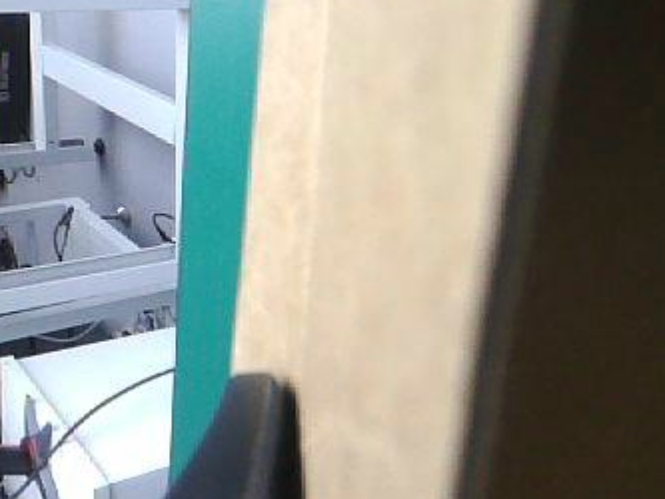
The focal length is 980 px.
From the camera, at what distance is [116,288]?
6.089ft

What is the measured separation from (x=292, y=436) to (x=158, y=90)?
6.842ft

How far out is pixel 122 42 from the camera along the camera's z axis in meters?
2.25

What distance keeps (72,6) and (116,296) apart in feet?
1.80

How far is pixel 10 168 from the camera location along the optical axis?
2543 millimetres

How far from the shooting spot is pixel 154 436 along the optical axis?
57.74 inches

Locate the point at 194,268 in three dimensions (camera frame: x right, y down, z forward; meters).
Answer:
(-0.085, 0.012, 0.606)

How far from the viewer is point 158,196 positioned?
2.21 meters

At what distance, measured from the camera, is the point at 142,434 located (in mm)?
1471

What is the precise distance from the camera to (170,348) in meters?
1.72

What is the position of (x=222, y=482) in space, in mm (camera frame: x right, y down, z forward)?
(-10, 21, 91)

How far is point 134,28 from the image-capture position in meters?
2.18

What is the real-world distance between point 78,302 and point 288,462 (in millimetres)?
1795

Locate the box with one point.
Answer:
(382, 154)

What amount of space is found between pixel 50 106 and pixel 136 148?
469 mm

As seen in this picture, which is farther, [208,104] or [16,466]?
[16,466]
